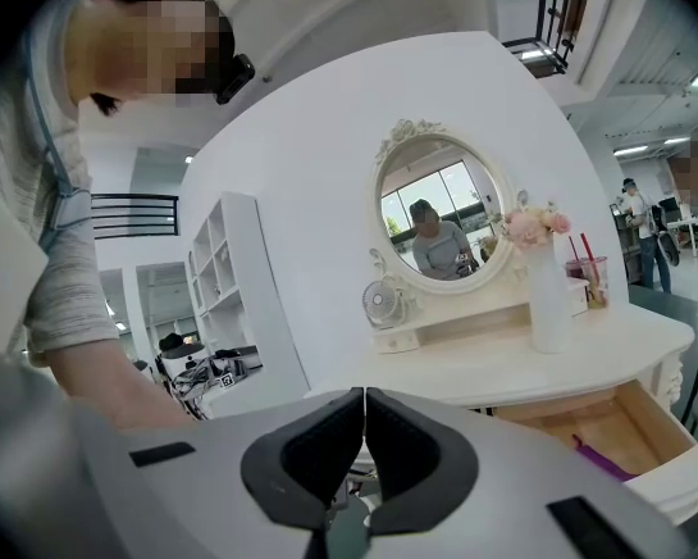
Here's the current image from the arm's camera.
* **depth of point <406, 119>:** 26 inches
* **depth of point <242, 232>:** 45 inches
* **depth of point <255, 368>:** 41 inches
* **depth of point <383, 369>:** 22 inches
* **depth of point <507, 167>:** 19 inches
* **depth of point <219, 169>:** 65 inches
